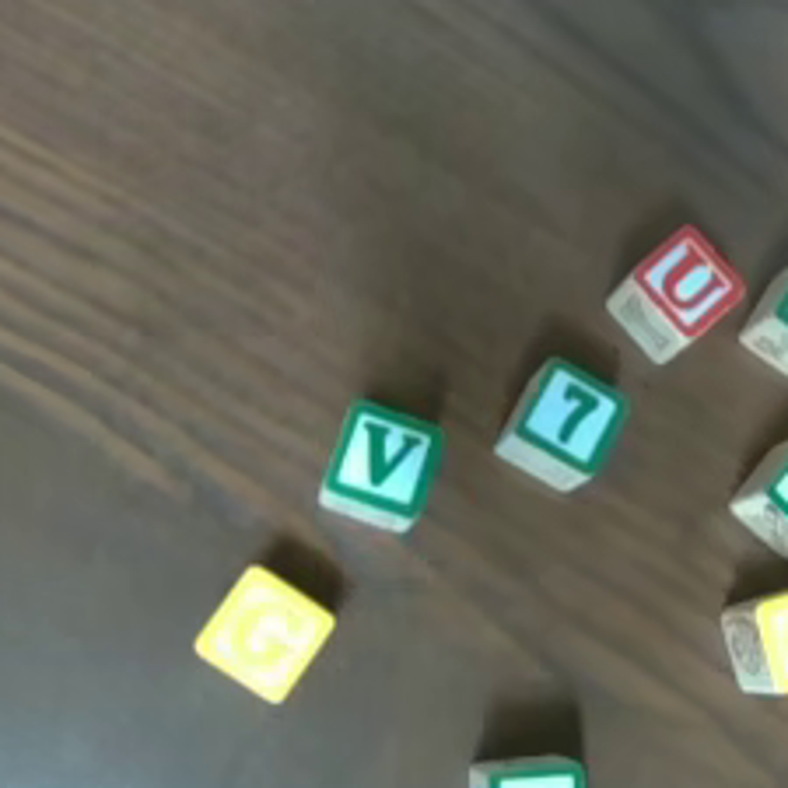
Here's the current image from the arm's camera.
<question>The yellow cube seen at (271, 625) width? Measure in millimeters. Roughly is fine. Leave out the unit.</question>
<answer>30</answer>
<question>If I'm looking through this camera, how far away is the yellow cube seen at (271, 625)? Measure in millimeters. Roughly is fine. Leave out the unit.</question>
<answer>333</answer>
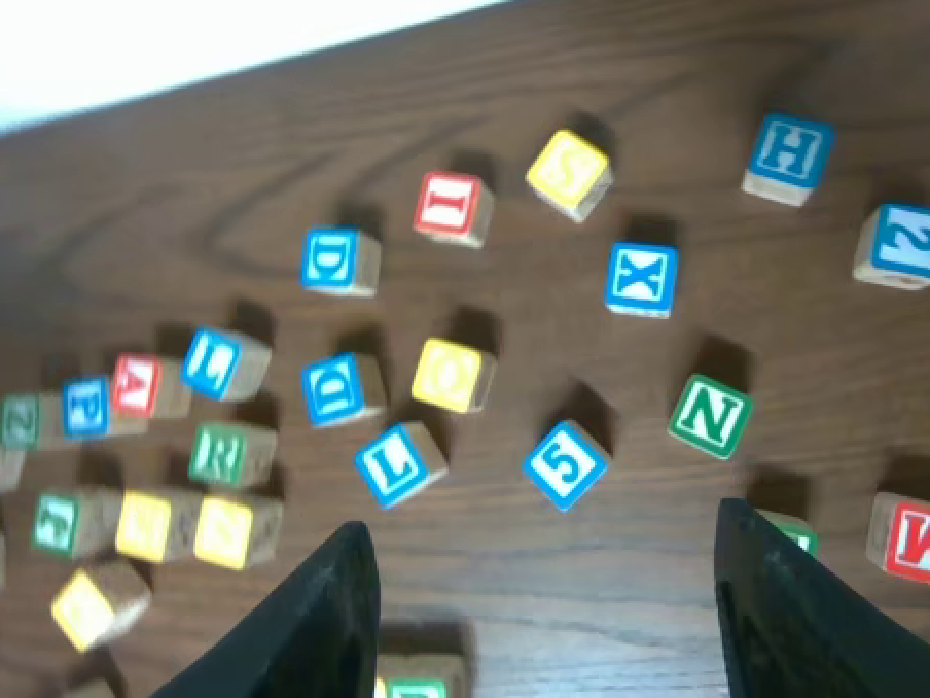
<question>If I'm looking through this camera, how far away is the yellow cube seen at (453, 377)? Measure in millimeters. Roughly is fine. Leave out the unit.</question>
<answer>325</answer>
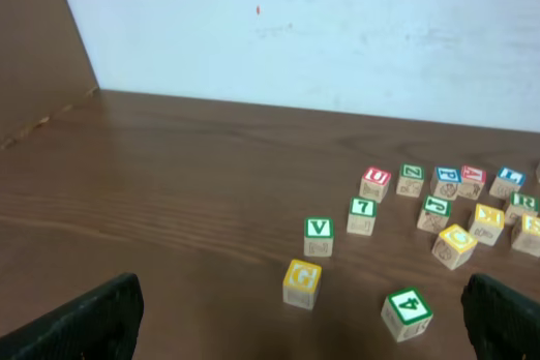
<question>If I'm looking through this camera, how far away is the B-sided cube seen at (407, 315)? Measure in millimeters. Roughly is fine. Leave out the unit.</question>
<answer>288</answer>
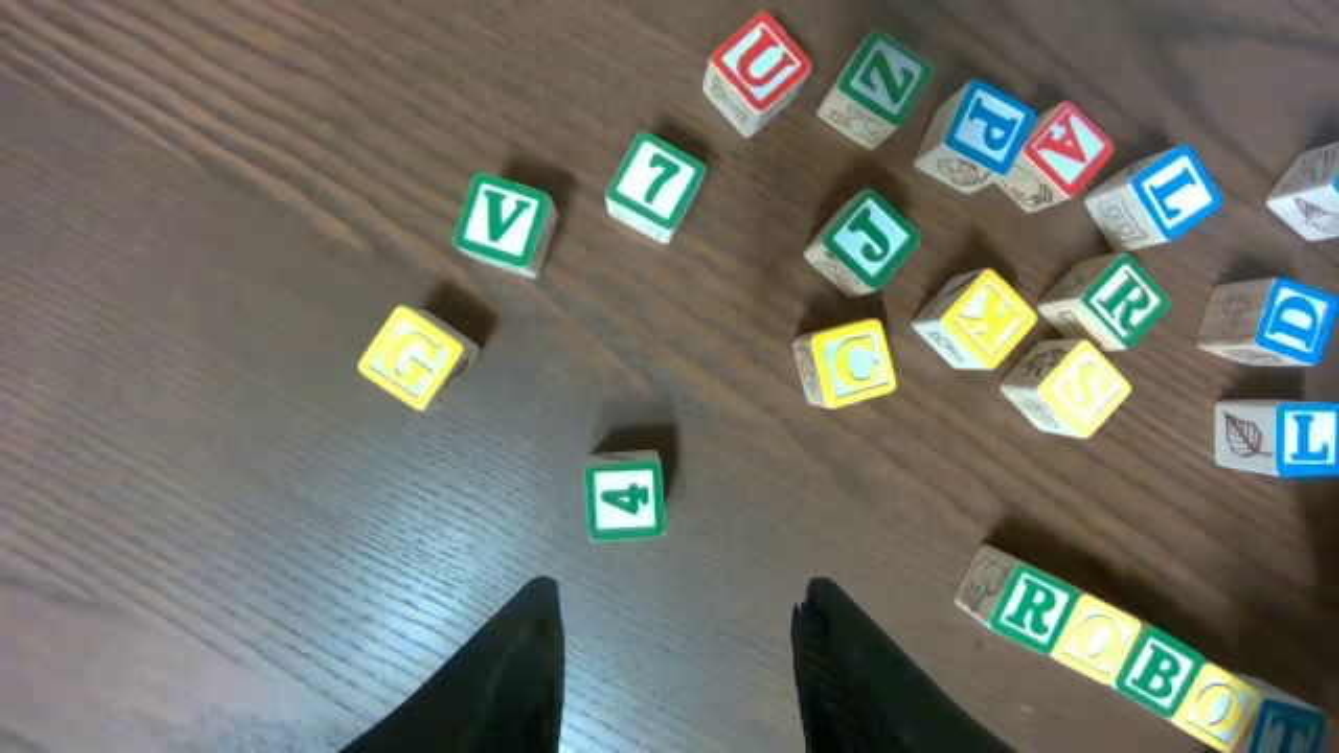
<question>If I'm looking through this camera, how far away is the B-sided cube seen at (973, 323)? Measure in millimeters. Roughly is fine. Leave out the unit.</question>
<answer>271</answer>
